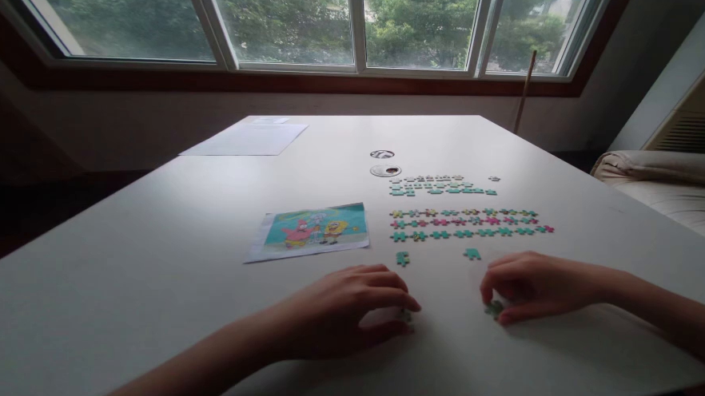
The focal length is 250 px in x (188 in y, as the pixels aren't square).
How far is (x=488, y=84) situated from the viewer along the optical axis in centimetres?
129.4

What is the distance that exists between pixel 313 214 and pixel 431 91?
1400 millimetres

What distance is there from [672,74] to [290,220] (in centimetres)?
212.7

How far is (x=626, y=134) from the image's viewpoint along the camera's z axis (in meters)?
1.207

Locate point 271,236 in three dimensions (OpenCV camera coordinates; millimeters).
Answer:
(-102, 66, 389)

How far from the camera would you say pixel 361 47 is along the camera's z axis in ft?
4.090

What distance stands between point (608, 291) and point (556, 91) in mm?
2003

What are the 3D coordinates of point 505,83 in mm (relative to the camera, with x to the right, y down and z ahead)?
(978, -989, 1296)

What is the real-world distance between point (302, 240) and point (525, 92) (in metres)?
1.863

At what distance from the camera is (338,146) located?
78.3 centimetres

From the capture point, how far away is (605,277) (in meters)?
0.191

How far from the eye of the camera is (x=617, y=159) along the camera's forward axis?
100.9 centimetres

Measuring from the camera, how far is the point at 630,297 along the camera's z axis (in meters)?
0.183

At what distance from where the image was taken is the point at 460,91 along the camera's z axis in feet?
4.361

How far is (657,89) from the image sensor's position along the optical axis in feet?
3.136

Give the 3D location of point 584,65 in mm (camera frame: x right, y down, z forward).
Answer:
(1630, -1245, 1244)
